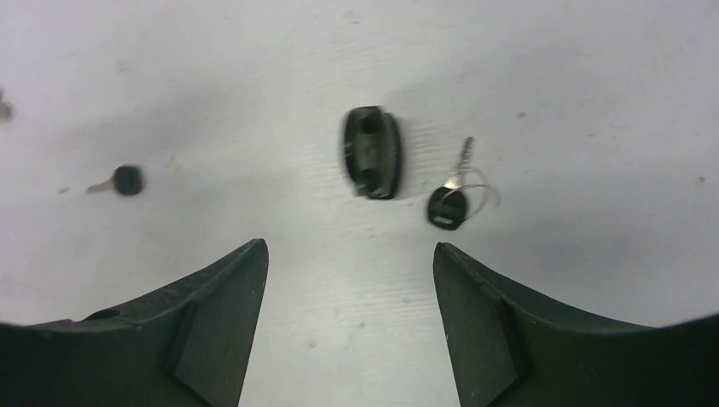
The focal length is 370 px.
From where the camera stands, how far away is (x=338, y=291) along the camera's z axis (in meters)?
0.274

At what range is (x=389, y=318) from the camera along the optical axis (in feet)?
0.868

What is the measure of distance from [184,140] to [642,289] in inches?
13.58

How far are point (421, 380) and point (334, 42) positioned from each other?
9.88 inches

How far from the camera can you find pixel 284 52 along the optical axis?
0.279 m

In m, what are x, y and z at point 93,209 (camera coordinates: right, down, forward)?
(-0.240, 0.006, 0.332)

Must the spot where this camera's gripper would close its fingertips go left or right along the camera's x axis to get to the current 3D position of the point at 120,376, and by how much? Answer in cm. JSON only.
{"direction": "left", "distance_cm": 3.4}

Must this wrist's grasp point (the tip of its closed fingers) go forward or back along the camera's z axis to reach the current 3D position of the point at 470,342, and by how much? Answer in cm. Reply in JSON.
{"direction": "back", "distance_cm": 4.7}

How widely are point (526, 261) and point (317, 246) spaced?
0.146 m

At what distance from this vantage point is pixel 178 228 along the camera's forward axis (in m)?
0.308

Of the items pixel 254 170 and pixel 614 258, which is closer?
pixel 614 258

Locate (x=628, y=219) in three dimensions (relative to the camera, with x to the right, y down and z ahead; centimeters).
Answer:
(16.7, 1.0, 22.4)

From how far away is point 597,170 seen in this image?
227 millimetres

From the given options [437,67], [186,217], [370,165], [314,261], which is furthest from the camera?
[186,217]

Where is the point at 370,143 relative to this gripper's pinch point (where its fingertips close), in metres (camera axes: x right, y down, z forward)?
(0.011, -0.053, 0.066)

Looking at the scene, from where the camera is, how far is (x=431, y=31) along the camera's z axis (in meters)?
0.251

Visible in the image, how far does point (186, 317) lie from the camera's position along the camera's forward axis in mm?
78

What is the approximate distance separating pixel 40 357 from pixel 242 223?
0.252m

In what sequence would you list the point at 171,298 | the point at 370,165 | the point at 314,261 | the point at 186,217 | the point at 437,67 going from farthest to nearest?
the point at 186,217
the point at 314,261
the point at 437,67
the point at 370,165
the point at 171,298

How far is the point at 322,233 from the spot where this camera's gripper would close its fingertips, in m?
0.128

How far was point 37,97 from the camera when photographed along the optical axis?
34.5 cm

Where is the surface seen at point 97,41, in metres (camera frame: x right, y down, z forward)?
(-0.232, -0.144, 0.325)

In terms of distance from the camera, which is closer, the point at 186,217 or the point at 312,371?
the point at 312,371

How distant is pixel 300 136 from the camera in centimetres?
27.8

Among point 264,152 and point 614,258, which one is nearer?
point 614,258

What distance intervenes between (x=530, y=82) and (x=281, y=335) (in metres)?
0.254

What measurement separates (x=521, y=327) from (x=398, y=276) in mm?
192
